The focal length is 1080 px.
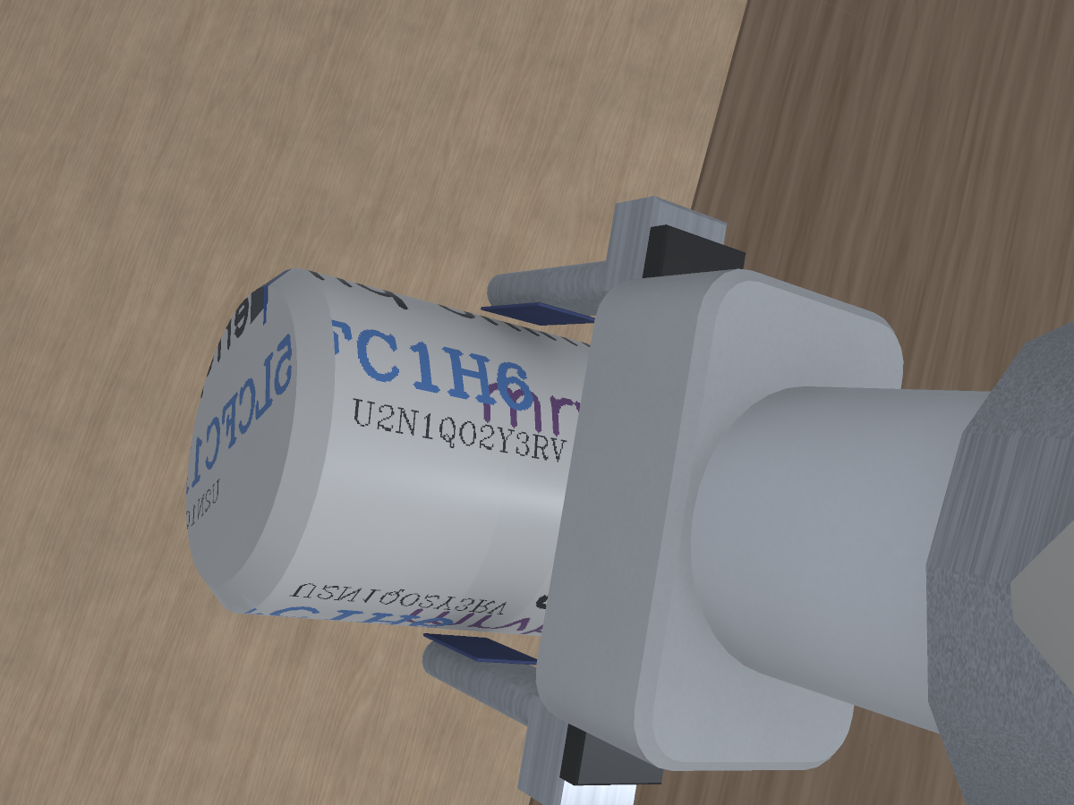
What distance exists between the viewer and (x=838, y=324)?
196 millimetres

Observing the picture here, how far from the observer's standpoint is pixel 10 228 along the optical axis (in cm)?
147.8

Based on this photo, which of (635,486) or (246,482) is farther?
(246,482)

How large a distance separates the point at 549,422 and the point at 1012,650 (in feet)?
0.499

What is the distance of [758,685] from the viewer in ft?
0.618

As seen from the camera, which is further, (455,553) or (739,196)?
(739,196)

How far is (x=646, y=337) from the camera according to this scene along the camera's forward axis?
191mm

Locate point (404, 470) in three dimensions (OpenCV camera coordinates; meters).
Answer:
(-0.029, 0.015, 0.235)

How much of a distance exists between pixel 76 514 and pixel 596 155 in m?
0.828

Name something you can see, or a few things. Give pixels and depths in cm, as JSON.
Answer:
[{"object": "jar", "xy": [381, 460], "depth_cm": 23.2}]

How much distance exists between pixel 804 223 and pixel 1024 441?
0.537 m

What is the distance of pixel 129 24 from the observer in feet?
5.056

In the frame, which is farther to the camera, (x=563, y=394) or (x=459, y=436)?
(x=563, y=394)

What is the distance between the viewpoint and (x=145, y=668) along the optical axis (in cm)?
133.7

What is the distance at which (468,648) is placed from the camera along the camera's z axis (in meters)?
0.260

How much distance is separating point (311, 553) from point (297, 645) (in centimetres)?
116.3

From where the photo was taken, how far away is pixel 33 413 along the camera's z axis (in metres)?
1.417

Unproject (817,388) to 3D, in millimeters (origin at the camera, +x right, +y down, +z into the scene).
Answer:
(47, -2, 181)
